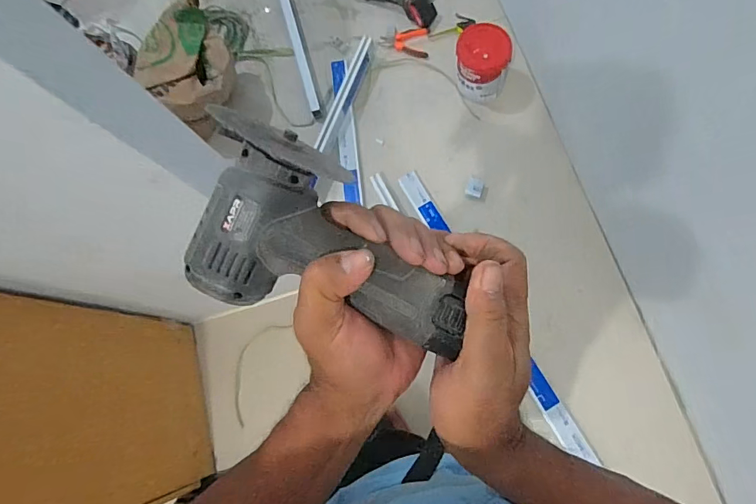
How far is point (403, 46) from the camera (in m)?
1.613
